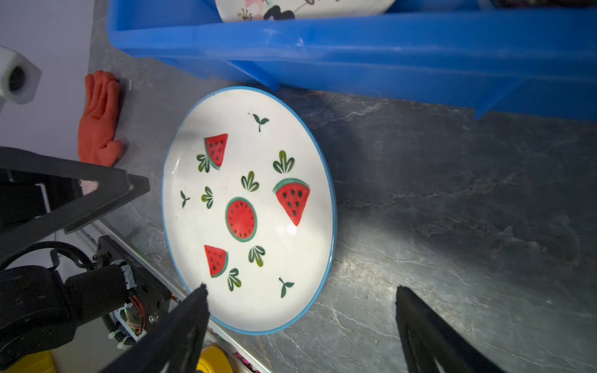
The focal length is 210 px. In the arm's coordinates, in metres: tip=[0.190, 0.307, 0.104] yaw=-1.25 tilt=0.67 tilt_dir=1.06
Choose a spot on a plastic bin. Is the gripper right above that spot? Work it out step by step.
Plastic bin: pixel (515, 61)
Going straight down, the gripper lands at: (351, 245)
Error right in the picture ≈ 0.071 m
Error up in the picture ≈ 0.082 m
Picture right, in the arm's axes = (cos(yaw), sin(yaw)) = (cos(-1.25), sin(-1.25)) = (0.315, -0.949)
Picture up, in the arm's axes = (-sin(yaw), cos(yaw)) = (0.949, 0.315)
Move = error right × picture right + error up × picture up = 0.071 × (0.315, -0.949) + 0.082 × (0.949, 0.315) = (0.100, -0.042) m
Target = tip + move = (0.190, 0.307) + (0.100, -0.042) = (0.290, 0.265) m
Length of the move = √(0.100² + (-0.042)²) = 0.108 m
Lined up (within 0.02 m)? 0.108 ≥ 0.02, so no
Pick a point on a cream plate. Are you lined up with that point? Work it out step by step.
Cream plate: pixel (249, 202)
Going straight down, the gripper lands at: (351, 245)
Error right in the picture ≈ -0.086 m
Error up in the picture ≈ 0.032 m
Picture right, in the arm's axes = (cos(yaw), sin(yaw)) = (cos(-1.25), sin(-1.25)) = (0.315, -0.949)
Picture up, in the arm's axes = (-sin(yaw), cos(yaw)) = (0.949, 0.315)
Move = error right × picture right + error up × picture up = -0.086 × (0.315, -0.949) + 0.032 × (0.949, 0.315) = (0.003, 0.092) m
Target = tip + move = (0.190, 0.307) + (0.003, 0.092) = (0.193, 0.399) m
Length of the move = √(0.003² + 0.092²) = 0.092 m
Lined up (within 0.02 m)? 0.092 ≥ 0.02, so no
